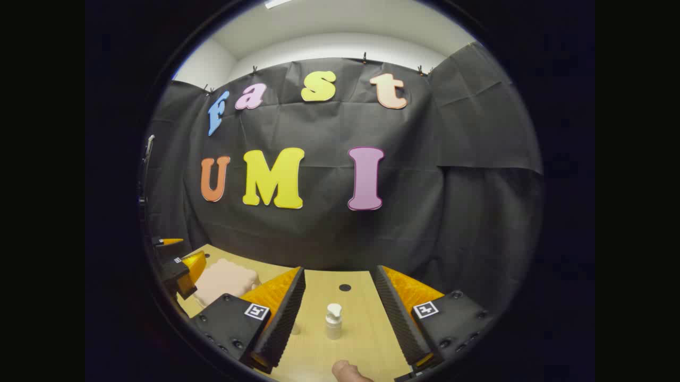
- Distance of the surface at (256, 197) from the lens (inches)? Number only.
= 31.6
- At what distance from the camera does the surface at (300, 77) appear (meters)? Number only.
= 0.678
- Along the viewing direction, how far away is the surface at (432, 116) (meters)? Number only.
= 0.732
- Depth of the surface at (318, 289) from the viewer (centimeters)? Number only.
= 69.5
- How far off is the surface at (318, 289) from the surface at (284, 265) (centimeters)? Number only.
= 28.0
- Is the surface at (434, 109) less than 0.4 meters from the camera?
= no
